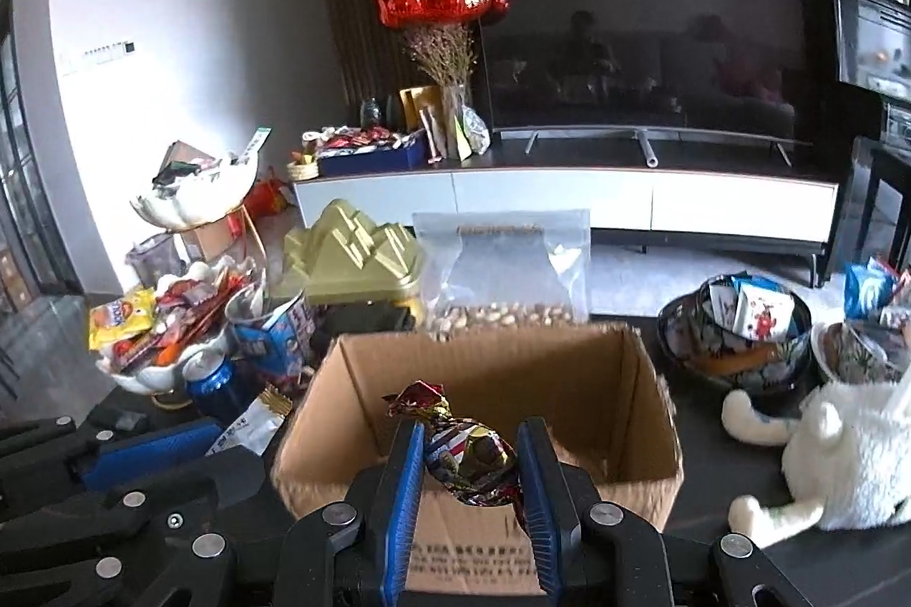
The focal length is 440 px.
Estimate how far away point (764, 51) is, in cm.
108.7
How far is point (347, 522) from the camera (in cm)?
7.4
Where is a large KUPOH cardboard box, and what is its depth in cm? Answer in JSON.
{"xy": [593, 382], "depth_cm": 34.4}
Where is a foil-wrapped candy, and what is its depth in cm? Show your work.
Pixel: (470, 460)
Edge pixels: (430, 474), (478, 422)
Apparent size = √((478 - 430)² + (474 - 422)²) = 71 px
Real size ≈ 1.9 cm
Distance = focal length · real size / apparent size = 440 · 1.9 / 71 = 11.8 cm
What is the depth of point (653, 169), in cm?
120.3
